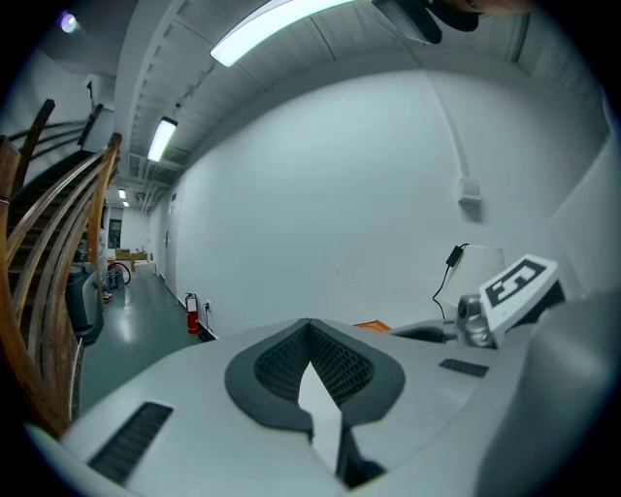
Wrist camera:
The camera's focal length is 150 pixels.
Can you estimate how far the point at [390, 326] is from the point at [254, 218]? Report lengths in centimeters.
93.2 cm

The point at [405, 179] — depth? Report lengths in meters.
0.502 m

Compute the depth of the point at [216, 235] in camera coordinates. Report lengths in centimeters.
111.7 cm

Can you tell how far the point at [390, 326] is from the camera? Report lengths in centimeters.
51.6 cm

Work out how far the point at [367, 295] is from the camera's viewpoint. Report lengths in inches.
22.3 in

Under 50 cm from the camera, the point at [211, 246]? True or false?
false

